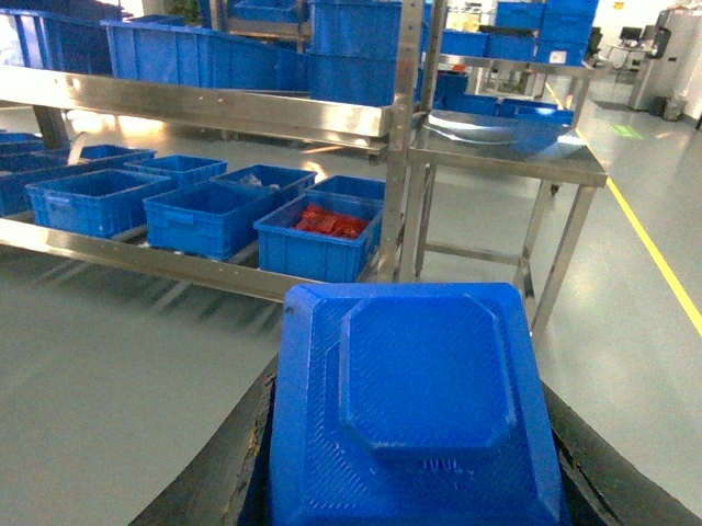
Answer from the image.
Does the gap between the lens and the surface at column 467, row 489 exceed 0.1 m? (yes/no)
no
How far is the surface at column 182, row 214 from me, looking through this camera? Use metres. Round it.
1.5 m
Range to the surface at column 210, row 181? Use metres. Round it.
1.9 m
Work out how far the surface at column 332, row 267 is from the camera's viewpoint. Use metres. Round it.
1.4 m
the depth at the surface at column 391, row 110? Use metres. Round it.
1.2 m
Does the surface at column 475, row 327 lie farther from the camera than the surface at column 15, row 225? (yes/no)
no
